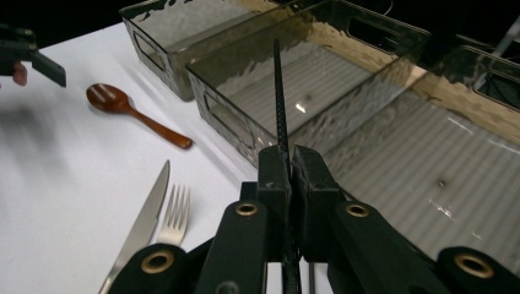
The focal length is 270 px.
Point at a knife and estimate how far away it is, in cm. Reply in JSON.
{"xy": [144, 228], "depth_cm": 25.1}
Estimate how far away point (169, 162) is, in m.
0.301
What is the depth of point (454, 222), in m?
0.247
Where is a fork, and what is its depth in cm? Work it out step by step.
Location: (172, 229)
Endpoints: (165, 212), (186, 219)
Apparent span = sqrt((186 - 165)^2 + (219 - 212)^2) = 22 px
Real span ≈ 2.2 cm
Distance from the camera = focal length * real span / apparent span = 270 * 2.2 / 22 = 27.0 cm
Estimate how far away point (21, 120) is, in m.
0.357
